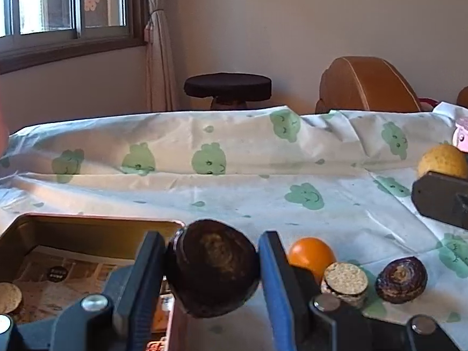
Prompt: Suppose a cable pulls the cork-topped disc and the dark brown round fruit @ (214,277) toward the lens at the same speed. Does the dark brown round fruit @ (214,277) arrive first?
Response: yes

Prompt: Is this statement false or true: the dark brown round fruit @ (214,277) is not to the right of the cork-topped disc?
Response: true

Prompt: Which object has less sideways clearance from the picture's left border, the dark brown round fruit @ (214,277) or the cork-topped disc?
Response: the dark brown round fruit

